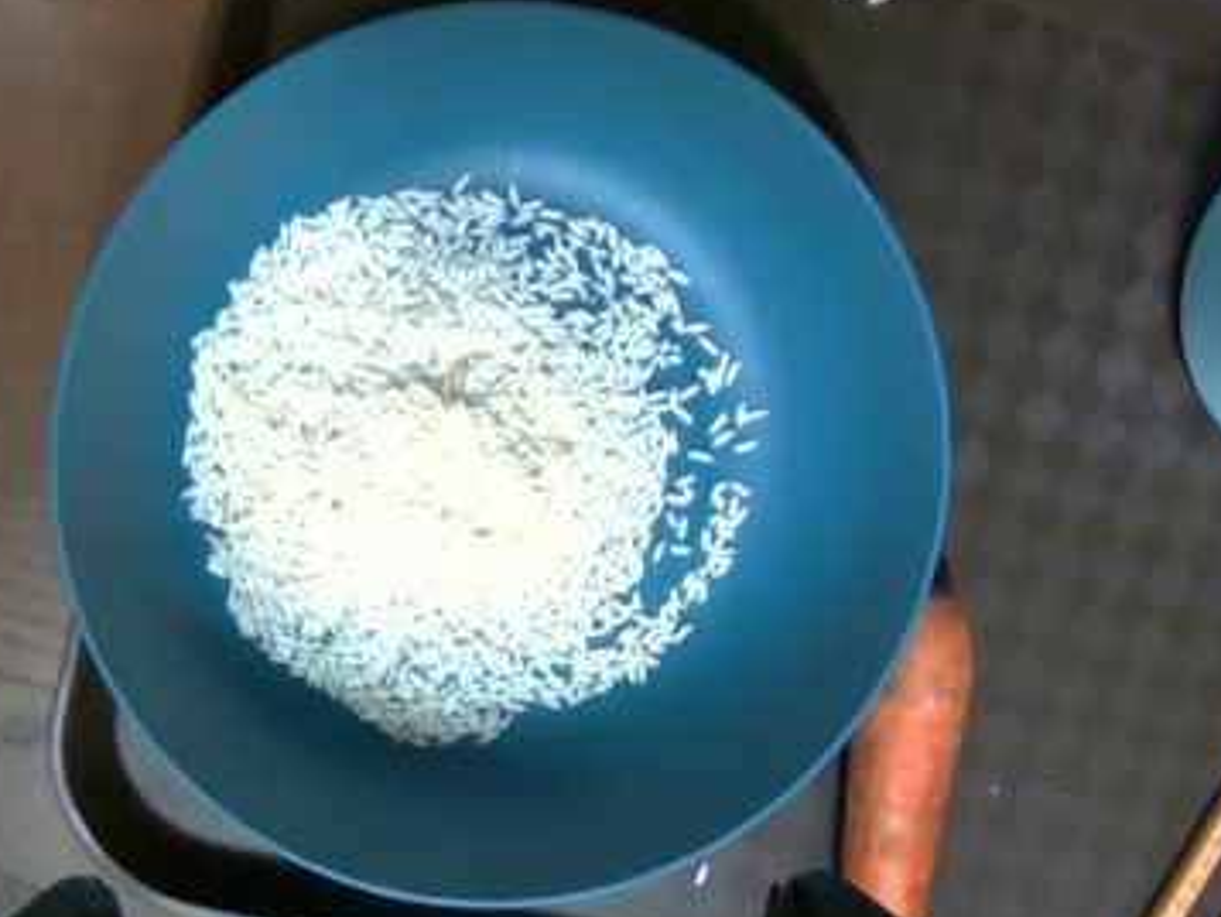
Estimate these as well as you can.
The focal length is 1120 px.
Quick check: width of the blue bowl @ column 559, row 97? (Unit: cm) 20.5 centimeters
